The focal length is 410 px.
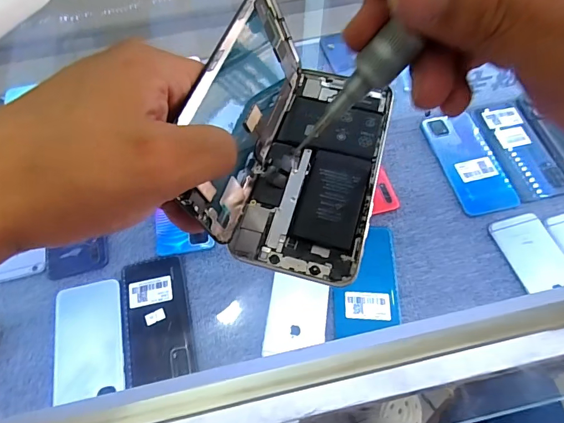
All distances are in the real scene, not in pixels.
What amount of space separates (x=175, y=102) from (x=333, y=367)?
0.471ft

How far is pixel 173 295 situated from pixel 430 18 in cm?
41.7

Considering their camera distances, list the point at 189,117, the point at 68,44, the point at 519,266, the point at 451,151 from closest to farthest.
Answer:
the point at 189,117, the point at 519,266, the point at 451,151, the point at 68,44

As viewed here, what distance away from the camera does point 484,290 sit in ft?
1.629

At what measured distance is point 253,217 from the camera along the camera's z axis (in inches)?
8.96

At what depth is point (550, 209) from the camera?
21.20 inches

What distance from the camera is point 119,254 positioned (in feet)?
1.695

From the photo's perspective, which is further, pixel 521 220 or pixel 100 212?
pixel 521 220

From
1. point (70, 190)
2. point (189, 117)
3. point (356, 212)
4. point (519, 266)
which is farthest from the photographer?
point (519, 266)

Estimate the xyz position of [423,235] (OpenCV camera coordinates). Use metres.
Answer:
(0.176, 0.030, 0.525)

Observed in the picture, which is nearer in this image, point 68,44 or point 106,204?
point 106,204

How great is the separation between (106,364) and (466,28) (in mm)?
464

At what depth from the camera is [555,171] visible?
0.548 m

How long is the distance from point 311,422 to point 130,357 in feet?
2.154

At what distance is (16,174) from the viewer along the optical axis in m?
0.136

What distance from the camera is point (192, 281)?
497 millimetres

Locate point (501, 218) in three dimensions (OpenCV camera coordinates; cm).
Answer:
(27.5, 0.9, 53.3)

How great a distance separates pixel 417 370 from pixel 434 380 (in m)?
0.023

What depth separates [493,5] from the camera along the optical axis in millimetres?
134

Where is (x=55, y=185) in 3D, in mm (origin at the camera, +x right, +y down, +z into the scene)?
(-77, -9, 138)

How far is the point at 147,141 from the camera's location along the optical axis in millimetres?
141

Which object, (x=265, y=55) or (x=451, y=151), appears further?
(x=451, y=151)

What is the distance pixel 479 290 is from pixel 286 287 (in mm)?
226
